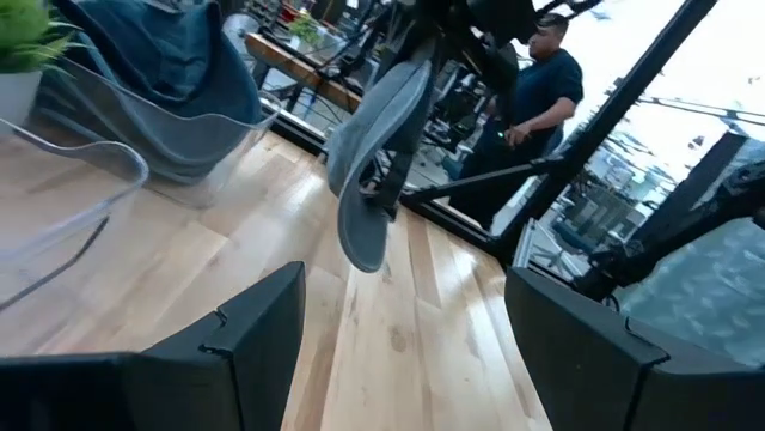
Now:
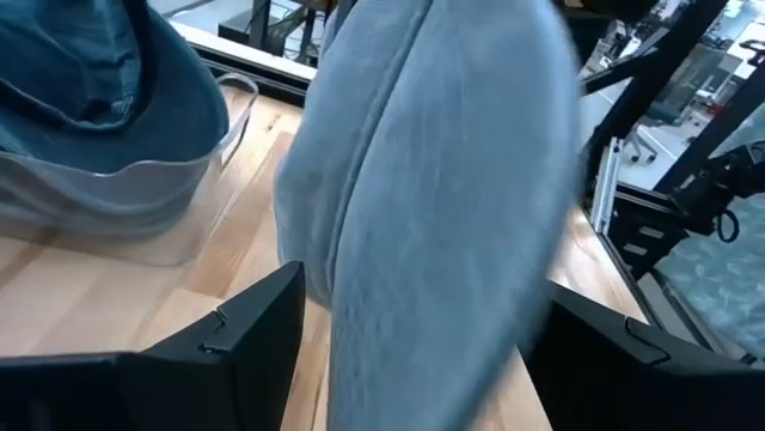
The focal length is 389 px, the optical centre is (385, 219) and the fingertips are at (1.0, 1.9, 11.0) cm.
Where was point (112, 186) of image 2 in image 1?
[173, 131]
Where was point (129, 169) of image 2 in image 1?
[200, 118]
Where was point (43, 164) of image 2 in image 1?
[130, 95]
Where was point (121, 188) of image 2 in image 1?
[177, 135]
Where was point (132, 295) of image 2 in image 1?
[162, 216]
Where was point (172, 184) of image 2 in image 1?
[213, 147]
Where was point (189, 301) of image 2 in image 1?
[202, 231]
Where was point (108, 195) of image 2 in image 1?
[165, 138]
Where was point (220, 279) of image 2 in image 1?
[226, 226]
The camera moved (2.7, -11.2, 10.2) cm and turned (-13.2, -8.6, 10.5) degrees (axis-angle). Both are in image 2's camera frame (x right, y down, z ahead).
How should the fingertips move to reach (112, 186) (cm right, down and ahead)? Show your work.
In image 1: (173, 131)
Lens distortion: small
Without the rotation = (173, 131) rotated by (13.2, 8.6, -10.5) degrees = (212, 77)
Shift in y = 77 − 186 = -109 px
Pixels from centre = 77 − 219 = -142 px
Depth = (focal length × move down − pixels from centre × move ahead) / shift = (389 × (-11.2) − (-142) × 10.2) / (-109) = (-4356.8 − (-1448.4)) / (-109) = -2908.4 / (-109) = 26.7 cm
Right of the camera ≈ -19.0 cm
Down from the camera ≈ -2.3 cm
Offset = (right, down, depth) − fingertips = (-19.0, -2.3, 26.7) − (1.0, 1.9, 11.0) = (-20.0, -4.2, 15.7) cm
Is that point where the fingertips would close? no
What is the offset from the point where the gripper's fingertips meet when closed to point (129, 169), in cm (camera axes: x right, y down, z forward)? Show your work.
In image 1: (200, 118)
Lens distortion: small
Without the rotation = (200, 118) rotated by (13.2, 8.6, -10.5) degrees = (233, 57)
Shift in y = 57 − 169 = -112 px
Pixels from centre = 57 − 219 = -162 px
Depth = (focal length × move down − pixels from centre × move ahead) / shift = (389 × (-11.2) − (-162) × 10.2) / (-112) = (-4356.8 − (-1652.4)) / (-112) = -2704.4 / (-112) = 24.1 cm
Right of the camera ≈ -16.0 cm
Down from the camera ≈ -3.1 cm
Offset = (right, down, depth) − fingertips = (-16.0, -3.1, 24.1) − (1.0, 1.9, 11.0) = (-17.0, -5.0, 13.1) cm
Is that point where the fingertips would close? no
